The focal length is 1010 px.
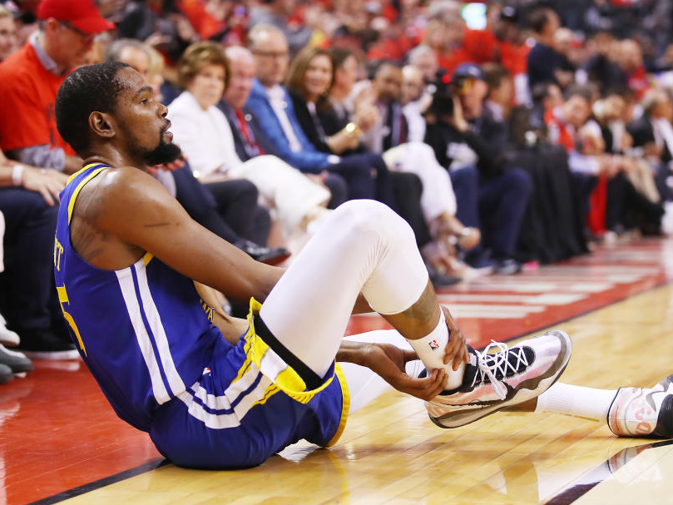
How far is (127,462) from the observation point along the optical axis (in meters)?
2.52

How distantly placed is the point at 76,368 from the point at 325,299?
2.08 m

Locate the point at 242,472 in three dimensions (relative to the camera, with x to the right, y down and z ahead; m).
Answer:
(-0.22, 0.51, 2.38)

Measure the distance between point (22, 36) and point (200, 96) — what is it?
1.04m

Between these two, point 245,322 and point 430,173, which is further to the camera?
point 430,173

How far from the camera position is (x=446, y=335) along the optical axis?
7.46ft

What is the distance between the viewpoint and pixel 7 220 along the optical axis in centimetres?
401

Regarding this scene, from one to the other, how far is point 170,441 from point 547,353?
0.92 metres

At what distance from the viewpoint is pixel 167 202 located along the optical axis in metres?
2.17

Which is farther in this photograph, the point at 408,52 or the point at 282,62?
the point at 408,52

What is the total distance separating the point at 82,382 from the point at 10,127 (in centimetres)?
125

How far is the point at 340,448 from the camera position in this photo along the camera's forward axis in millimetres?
2601

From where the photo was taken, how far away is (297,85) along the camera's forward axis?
6254 millimetres

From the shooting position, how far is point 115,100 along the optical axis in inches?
90.7

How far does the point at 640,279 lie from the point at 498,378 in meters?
4.06

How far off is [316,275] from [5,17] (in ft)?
10.2

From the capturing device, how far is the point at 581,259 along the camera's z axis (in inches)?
309

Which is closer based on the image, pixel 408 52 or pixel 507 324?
pixel 507 324

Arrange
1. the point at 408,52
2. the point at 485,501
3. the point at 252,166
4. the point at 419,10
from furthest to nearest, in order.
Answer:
the point at 419,10 → the point at 408,52 → the point at 252,166 → the point at 485,501

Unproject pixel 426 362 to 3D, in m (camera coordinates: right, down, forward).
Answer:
(0.21, 0.25, 2.31)

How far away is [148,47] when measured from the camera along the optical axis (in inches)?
196

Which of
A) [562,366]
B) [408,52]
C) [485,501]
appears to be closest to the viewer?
[485,501]

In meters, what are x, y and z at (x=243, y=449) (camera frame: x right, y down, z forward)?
(-0.21, 0.45, 2.31)
